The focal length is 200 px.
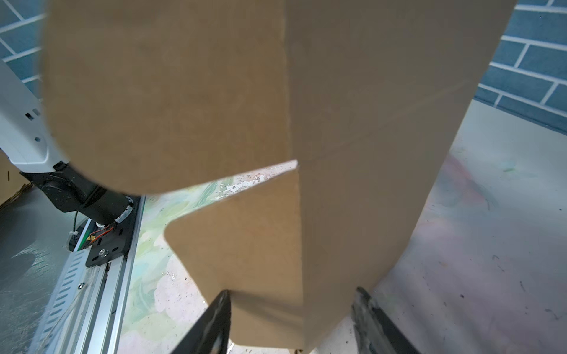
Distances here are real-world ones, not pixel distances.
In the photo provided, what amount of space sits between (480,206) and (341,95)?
1.078 ft

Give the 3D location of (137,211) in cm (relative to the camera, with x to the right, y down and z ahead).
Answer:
(-31.3, 5.5, 41.9)

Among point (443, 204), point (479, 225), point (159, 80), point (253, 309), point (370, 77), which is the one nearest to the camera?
point (159, 80)

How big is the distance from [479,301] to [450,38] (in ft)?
0.825

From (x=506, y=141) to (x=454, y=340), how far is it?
319mm

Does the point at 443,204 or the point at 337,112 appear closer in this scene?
the point at 337,112

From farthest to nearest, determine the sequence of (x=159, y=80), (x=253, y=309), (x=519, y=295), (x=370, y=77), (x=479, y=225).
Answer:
(x=479, y=225) > (x=519, y=295) > (x=253, y=309) > (x=370, y=77) > (x=159, y=80)

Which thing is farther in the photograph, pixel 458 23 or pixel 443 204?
pixel 443 204

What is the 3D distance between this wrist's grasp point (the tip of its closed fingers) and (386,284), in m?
0.193

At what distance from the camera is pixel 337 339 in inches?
8.38

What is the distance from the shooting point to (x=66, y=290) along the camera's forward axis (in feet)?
1.087

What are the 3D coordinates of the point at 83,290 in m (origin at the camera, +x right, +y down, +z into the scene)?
(-0.331, 0.162, 0.324)

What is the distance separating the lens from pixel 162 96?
46 mm

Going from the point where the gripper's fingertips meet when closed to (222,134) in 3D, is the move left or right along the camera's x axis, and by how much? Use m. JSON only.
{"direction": "left", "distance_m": 0.018}

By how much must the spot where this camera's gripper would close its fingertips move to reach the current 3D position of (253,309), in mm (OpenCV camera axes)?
(-19, 16, 17)

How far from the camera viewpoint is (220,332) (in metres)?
0.078

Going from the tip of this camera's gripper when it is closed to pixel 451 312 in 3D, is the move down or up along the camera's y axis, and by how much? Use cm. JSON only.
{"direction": "down", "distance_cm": 7.5}

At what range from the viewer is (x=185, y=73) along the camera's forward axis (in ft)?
0.148

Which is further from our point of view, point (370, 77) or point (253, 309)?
point (253, 309)

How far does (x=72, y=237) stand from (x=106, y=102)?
0.550m

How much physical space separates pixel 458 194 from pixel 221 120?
0.359 meters

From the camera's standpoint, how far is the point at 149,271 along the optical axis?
320 millimetres

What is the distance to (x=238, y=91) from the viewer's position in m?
0.048

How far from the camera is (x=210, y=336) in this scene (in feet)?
0.228

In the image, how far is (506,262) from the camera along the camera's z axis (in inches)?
8.87

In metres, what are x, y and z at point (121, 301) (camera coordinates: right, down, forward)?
(-0.247, 0.164, 0.298)
